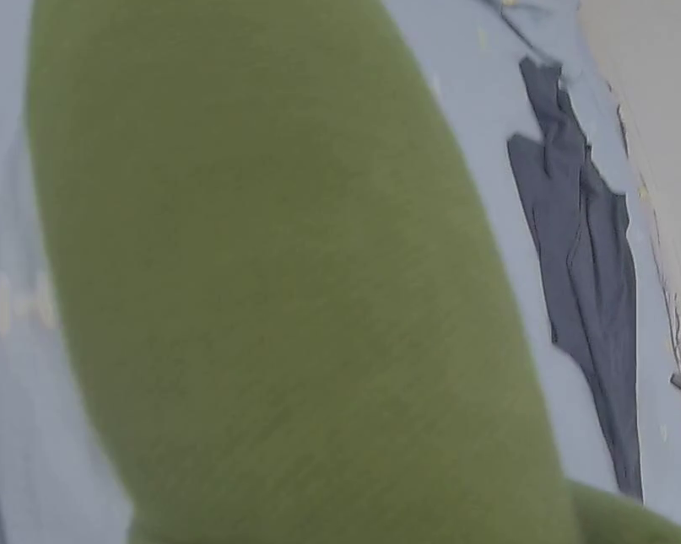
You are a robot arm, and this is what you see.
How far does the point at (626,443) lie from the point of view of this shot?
44.0 cm
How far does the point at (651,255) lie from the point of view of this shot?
78.1 cm
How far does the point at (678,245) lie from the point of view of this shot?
78.4 cm
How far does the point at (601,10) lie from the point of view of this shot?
104.4 cm
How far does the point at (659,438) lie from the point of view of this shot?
54.3 cm
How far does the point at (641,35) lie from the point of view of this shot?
92.6 cm
